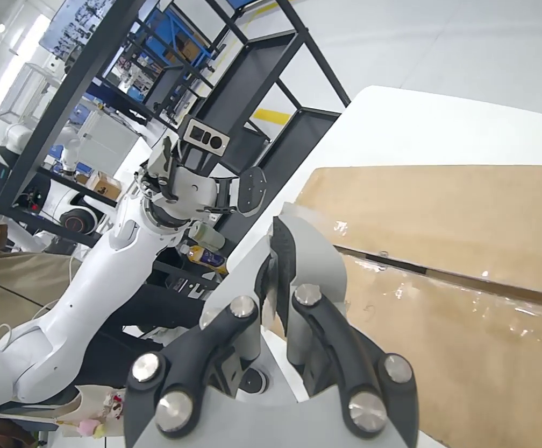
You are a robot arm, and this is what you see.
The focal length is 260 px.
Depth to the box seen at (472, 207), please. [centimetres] 22.2 centimetres.
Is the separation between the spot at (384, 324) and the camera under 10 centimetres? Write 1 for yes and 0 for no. 0
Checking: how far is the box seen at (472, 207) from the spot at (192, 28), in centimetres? 413.5 centimetres.
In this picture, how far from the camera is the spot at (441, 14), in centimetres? 138.6 centimetres.
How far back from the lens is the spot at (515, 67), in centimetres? 99.8 centimetres.
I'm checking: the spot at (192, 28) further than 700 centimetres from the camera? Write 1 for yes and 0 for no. 0
